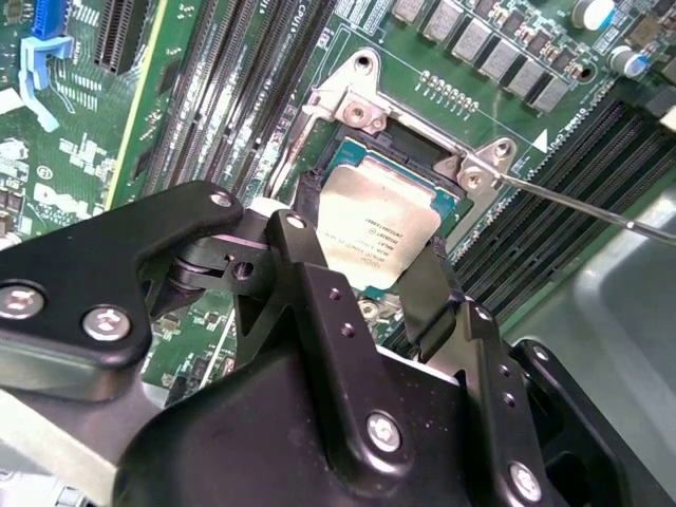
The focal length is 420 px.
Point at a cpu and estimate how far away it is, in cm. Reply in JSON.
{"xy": [376, 231], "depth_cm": 14.7}
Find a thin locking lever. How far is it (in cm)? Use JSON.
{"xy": [590, 207], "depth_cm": 10.9}
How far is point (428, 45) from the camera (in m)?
0.125
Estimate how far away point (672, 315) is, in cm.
13.8
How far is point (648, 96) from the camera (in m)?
0.118
